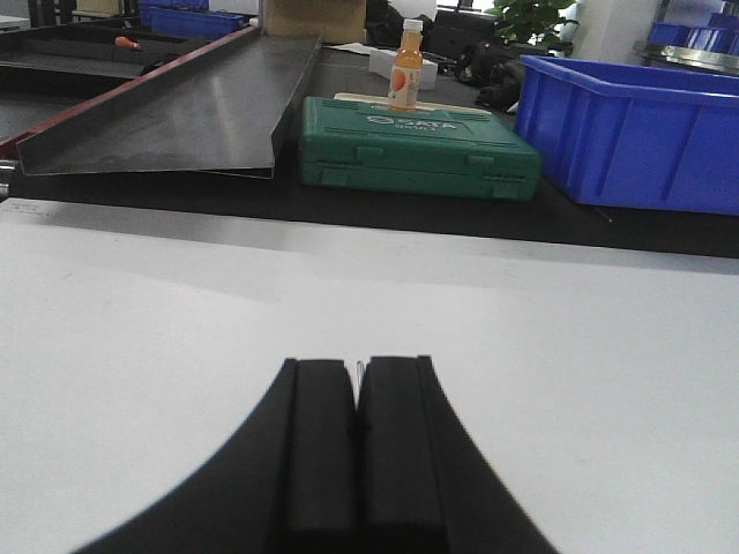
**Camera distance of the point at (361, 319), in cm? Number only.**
56.9

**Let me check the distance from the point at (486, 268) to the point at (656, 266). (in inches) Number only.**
9.7

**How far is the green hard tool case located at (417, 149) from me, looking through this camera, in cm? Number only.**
78.3

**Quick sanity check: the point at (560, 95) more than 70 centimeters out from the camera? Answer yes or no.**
yes

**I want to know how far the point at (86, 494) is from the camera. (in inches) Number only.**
13.7

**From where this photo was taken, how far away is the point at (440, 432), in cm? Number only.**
9.1

